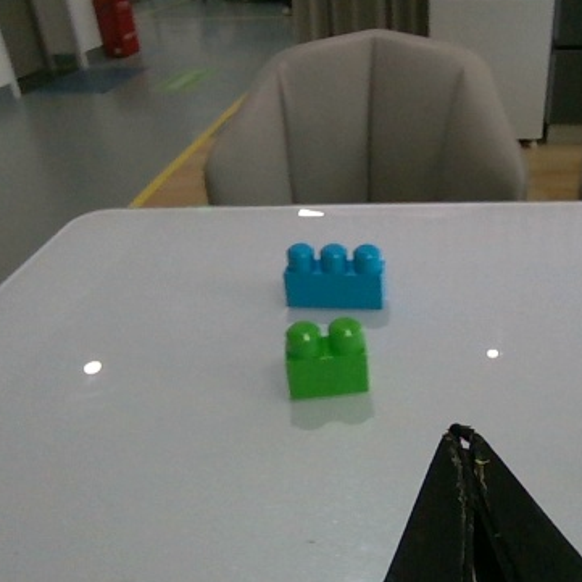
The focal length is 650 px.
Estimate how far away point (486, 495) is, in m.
0.08
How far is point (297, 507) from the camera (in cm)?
42.1
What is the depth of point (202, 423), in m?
0.50
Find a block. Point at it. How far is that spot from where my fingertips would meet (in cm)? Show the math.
Where the fingertips would meet: at (443, 431), depth ≈ 10.2 cm
Block: at (328, 282), depth ≈ 61.4 cm
Ahead = object depth - fingertip depth = 61.4 - 10.2 = 51.2 cm
Right of the fingertips ≈ -6.5 cm
Down from the fingertips ≈ -3.4 cm
Distance = sqrt(ahead^2 + right^2 + down^2) = sqrt(51.2^2 + (-6.5)^2 + (-3.4)^2) = 51.7 cm
